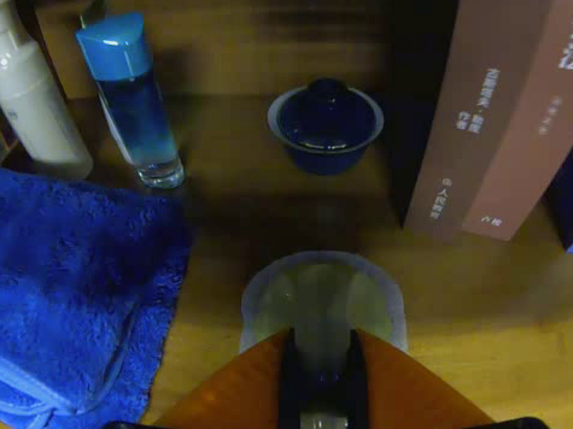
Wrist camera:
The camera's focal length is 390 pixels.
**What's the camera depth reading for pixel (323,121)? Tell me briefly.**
Relative to the camera, pixel (323,121) sits at a depth of 242 mm.

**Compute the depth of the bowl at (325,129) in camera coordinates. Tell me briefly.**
Measured from the camera, the bowl at (325,129) is 239 mm away.

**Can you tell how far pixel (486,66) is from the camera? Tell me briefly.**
Along the camera's viewing axis, pixel (486,66) is 132 mm out.

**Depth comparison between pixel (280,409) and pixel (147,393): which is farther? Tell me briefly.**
Ranking pixel (280,409) and pixel (147,393) by depth, the farther comes out as pixel (147,393).

